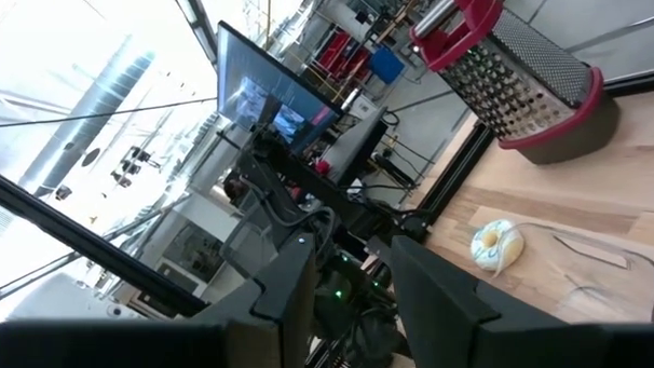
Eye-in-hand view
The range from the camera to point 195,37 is 166 inches.
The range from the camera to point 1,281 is 136 inches.
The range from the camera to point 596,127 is 20 inches.
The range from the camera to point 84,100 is 141 inches.
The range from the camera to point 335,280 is 18 inches.
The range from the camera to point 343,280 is 19 inches.
